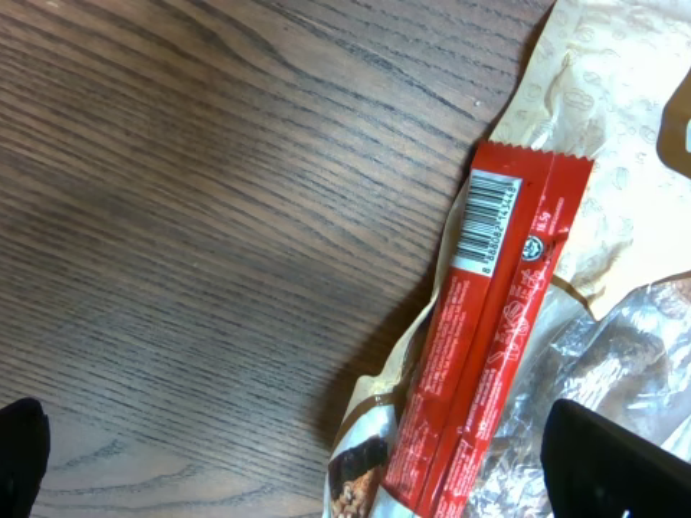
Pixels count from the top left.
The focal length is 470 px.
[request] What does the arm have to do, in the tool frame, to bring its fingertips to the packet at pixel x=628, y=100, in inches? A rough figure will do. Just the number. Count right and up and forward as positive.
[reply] 4, 2, 3
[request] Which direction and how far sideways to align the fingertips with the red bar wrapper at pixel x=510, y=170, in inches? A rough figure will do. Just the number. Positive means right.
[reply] 3
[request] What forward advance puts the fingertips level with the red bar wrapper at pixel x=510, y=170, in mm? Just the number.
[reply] 75
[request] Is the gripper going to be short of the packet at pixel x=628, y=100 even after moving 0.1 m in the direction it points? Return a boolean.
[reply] False
